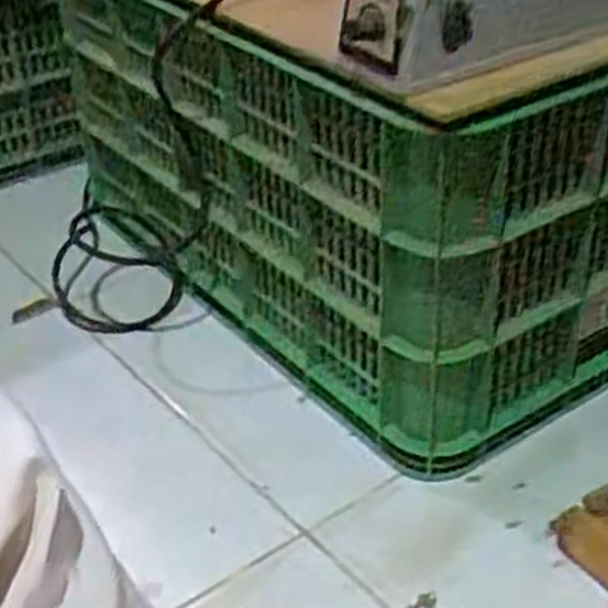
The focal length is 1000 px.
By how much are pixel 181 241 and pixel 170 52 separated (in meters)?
0.199

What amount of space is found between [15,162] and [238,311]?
505 millimetres

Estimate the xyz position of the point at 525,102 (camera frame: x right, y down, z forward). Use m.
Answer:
(0.142, -0.129, 0.642)

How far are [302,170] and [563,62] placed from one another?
21.1 cm

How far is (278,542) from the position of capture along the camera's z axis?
0.754 m

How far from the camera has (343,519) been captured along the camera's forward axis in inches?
30.47

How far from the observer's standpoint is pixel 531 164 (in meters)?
0.683

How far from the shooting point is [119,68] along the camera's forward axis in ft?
3.434

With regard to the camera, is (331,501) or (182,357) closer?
(331,501)

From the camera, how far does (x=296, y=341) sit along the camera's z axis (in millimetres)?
913

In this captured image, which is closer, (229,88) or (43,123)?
(229,88)

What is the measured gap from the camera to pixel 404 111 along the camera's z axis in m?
0.628

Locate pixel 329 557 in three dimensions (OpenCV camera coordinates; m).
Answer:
(0.019, 0.189, 0.746)

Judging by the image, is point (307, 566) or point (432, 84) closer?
point (432, 84)

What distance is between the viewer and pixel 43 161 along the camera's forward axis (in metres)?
1.277

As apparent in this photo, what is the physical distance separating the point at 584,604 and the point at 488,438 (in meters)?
0.158

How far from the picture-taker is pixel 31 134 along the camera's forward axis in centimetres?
130.3

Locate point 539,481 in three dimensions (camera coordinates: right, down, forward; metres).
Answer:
(0.184, 0.139, 0.780)

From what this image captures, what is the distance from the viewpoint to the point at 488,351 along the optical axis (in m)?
0.754

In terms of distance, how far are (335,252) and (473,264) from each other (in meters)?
0.131

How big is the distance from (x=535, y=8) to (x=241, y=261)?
0.388 metres

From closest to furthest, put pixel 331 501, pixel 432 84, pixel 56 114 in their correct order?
1. pixel 432 84
2. pixel 331 501
3. pixel 56 114

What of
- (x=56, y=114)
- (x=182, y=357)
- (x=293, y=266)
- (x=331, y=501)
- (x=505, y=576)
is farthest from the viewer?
(x=56, y=114)
